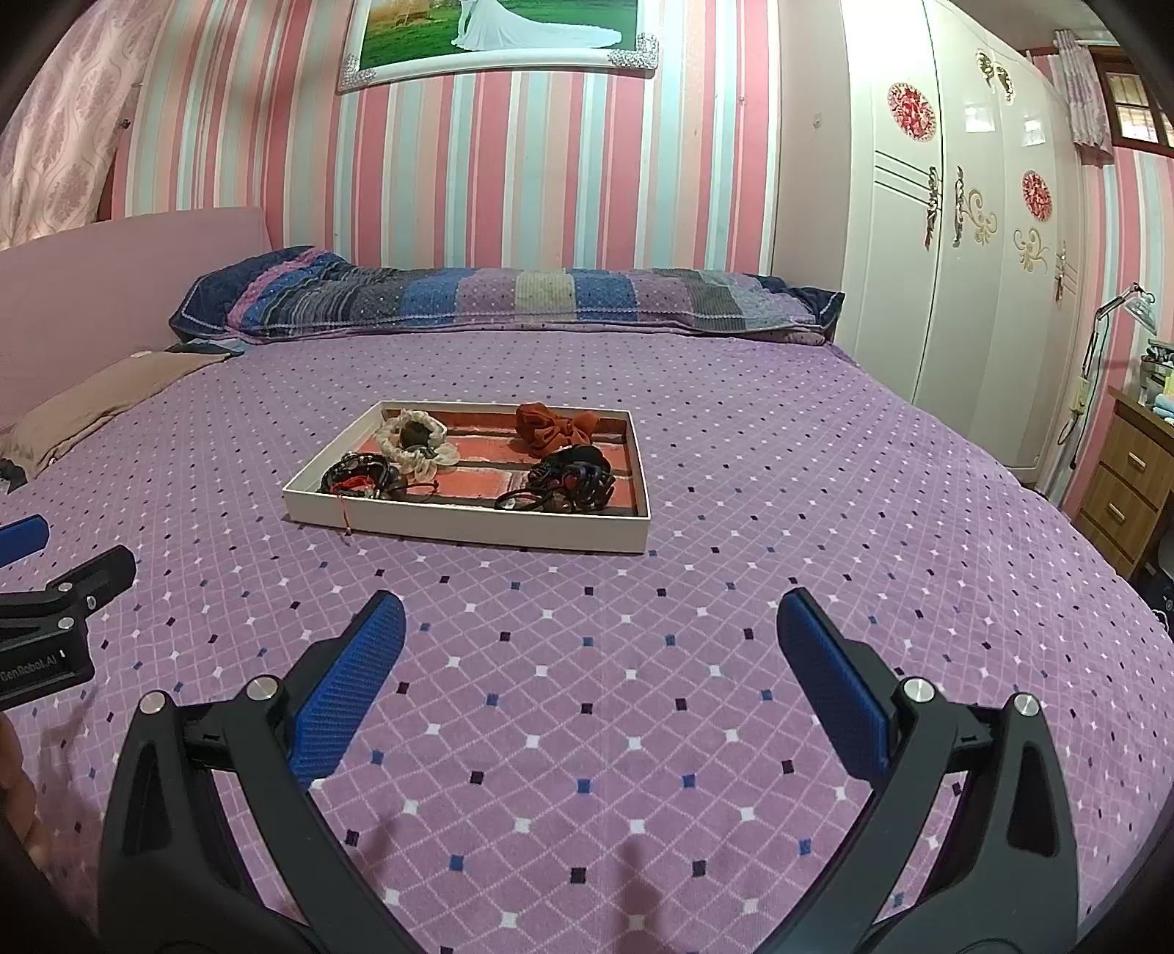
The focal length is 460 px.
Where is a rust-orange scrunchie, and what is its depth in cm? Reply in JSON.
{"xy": [544, 432], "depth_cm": 49.6}
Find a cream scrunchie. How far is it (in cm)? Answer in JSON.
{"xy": [413, 461], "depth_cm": 44.8}
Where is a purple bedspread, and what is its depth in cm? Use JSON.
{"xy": [674, 816], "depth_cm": 16.5}
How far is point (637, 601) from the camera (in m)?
0.31
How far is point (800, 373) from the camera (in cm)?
91.0
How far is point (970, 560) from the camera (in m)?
0.33
